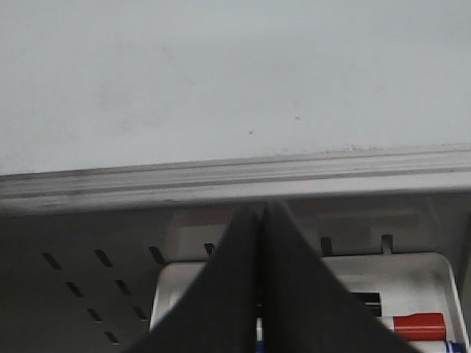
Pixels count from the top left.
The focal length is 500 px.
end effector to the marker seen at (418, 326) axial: 15.1 cm
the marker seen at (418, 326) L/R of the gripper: right
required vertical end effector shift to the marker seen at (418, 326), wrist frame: 17.2 cm down
